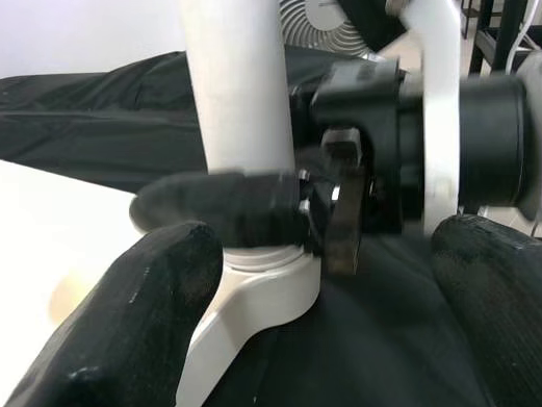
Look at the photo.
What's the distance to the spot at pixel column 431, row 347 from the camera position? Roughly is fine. Approximately 20 centimeters.
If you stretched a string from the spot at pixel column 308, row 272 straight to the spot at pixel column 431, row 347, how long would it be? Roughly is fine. My estimate is 7 centimeters.
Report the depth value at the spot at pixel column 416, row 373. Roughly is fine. Depth: 19 centimeters.
